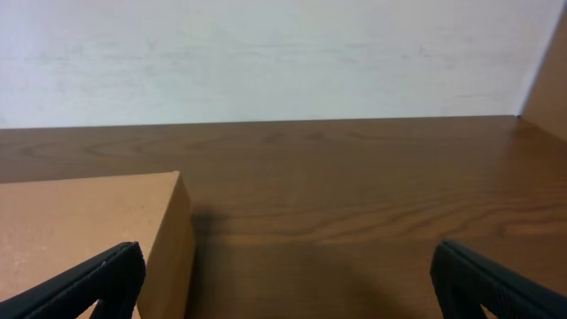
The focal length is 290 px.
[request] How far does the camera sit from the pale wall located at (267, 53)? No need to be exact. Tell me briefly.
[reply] The range from the camera to the pale wall located at (267, 53) is 56 centimetres.
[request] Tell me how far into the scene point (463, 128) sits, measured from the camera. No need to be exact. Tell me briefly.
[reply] In this image, the depth of point (463, 128) is roughly 59 centimetres.
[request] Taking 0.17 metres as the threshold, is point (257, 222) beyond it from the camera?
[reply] yes
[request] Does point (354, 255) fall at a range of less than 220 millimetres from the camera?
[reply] no
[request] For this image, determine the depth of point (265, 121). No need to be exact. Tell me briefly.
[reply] The distance from the camera to point (265, 121) is 63 centimetres.
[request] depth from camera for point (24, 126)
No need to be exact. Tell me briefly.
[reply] From where the picture was taken, point (24, 126) is about 61 centimetres away.
